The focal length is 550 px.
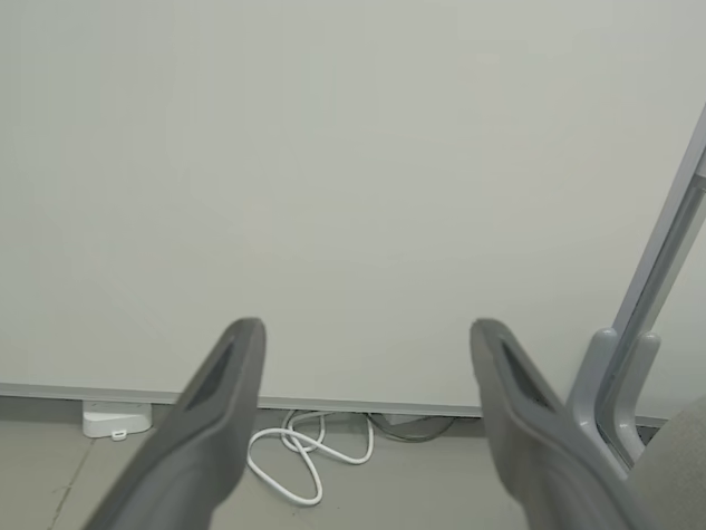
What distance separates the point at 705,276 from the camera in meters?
0.79

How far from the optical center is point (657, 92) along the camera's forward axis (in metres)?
0.67

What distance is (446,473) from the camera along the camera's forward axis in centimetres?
81.7

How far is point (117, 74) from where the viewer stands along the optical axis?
1.976 ft

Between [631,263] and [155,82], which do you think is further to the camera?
[631,263]

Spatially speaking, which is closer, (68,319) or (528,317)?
(68,319)

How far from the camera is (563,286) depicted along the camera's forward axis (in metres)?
0.77

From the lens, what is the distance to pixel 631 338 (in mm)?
827

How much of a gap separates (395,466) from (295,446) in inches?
6.15

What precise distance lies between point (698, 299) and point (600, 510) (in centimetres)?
89.7

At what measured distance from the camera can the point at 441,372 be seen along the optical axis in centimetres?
81.6

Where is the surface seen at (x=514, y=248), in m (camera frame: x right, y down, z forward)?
(0.222, -0.023, 0.739)

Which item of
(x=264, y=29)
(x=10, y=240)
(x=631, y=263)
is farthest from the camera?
(x=631, y=263)

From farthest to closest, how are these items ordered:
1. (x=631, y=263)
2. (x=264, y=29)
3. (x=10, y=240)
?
(x=631, y=263) > (x=10, y=240) > (x=264, y=29)

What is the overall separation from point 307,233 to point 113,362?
1.055 ft

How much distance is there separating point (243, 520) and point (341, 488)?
0.14 meters

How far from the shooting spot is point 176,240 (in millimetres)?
686

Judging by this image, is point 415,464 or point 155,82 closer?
point 155,82

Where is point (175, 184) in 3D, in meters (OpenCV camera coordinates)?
(-0.207, -0.094, 0.658)

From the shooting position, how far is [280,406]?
2.667ft

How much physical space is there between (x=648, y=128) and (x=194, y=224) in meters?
0.59

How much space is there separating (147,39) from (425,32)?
29.7 centimetres

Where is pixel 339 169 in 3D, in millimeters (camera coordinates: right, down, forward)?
(-15, -116, 669)
